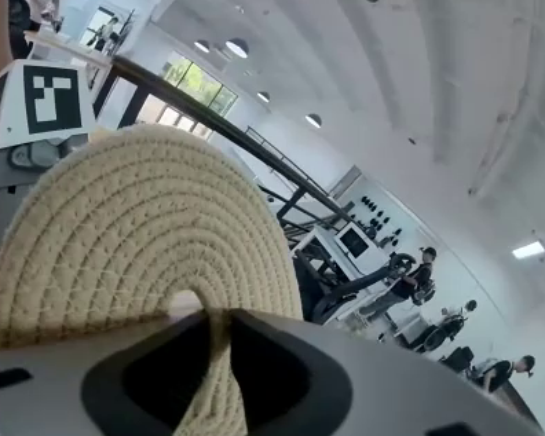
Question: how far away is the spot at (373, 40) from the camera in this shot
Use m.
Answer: 2.99m

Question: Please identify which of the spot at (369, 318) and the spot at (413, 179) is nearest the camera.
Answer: the spot at (369, 318)

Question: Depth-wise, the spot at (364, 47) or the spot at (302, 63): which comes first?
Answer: the spot at (364, 47)

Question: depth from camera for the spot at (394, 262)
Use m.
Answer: 1.27m

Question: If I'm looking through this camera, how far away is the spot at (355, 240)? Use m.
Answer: 1.95m

